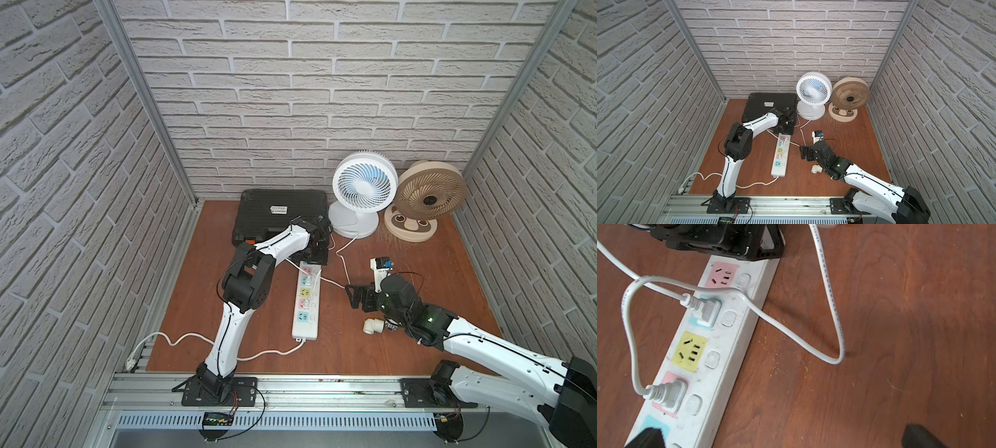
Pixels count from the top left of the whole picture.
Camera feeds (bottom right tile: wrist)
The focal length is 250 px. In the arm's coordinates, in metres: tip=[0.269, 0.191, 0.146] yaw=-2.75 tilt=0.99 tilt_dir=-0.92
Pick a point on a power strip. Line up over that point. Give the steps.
Power strip: pixel (704, 428)
Going straight down, the gripper lands at: (849, 441)
Offset right in the picture ≈ -0.124 m
Offset up in the picture ≈ 0.009 m
Picture right, in the arm's axes = (cos(yaw), sin(yaw)) = (cos(-2.75), sin(-2.75)) = (-0.924, -0.382)
Picture up, in the arm's axes = (-sin(yaw), cos(yaw)) = (0.382, -0.924)
Move = offset right · picture right + offset up · picture up = -0.124 · (-0.924, -0.382) + 0.009 · (0.382, -0.924) = (0.118, 0.039) m
Goal = tip + move = (0.269, 0.191) + (0.118, 0.039) = (0.387, 0.230) m
Length of the move = √(0.118² + 0.039²) = 0.124 m
Lined up already (within 0.02 m)? 0.124 ≥ 0.02, so no
